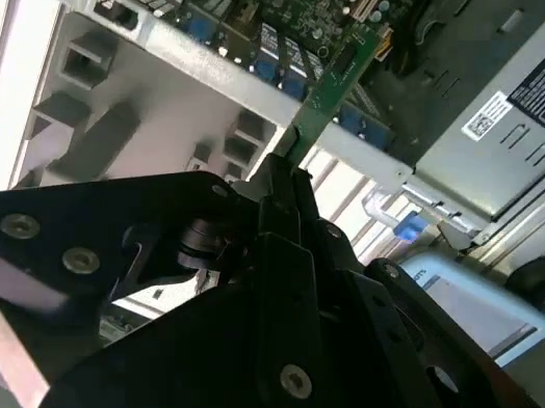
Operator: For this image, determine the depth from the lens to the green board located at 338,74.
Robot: approx. 15.9 cm
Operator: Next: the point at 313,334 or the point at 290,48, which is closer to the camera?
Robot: the point at 313,334
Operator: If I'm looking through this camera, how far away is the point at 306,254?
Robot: approx. 10.0 cm
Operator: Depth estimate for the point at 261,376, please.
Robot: approx. 6.3 cm
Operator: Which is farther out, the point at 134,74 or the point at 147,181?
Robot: the point at 134,74
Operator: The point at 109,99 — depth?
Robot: approx. 37.4 cm
